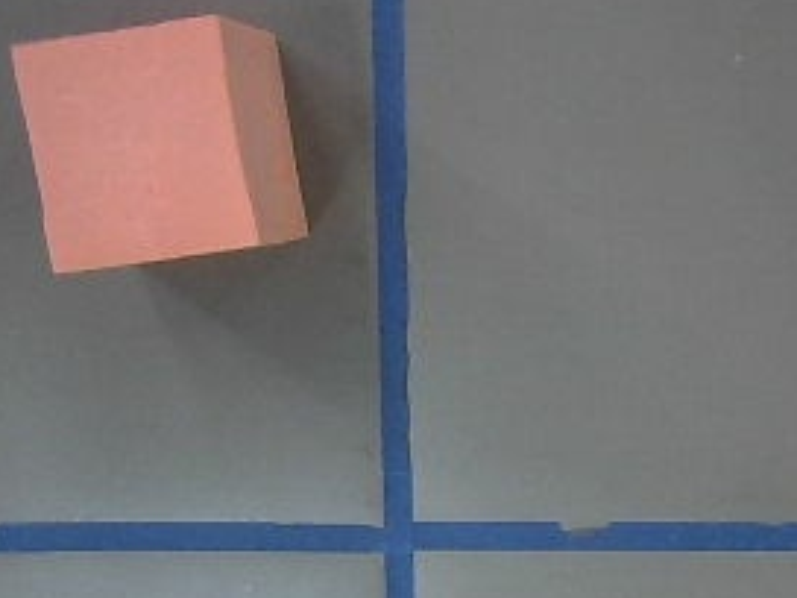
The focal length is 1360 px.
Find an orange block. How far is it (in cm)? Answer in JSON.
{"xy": [162, 145], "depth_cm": 37.0}
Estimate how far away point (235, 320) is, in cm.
44.1
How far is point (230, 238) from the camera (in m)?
0.376
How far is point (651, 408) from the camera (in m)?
0.445
